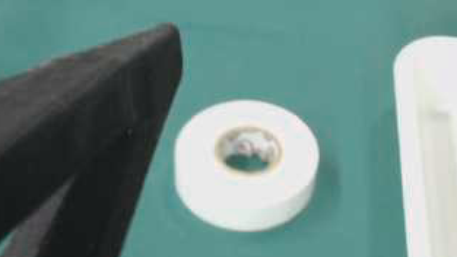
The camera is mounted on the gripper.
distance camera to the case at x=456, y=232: 48.4cm.
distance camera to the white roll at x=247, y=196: 46.7cm.
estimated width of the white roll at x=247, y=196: 7.3cm.
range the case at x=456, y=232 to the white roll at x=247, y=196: 10.8cm.
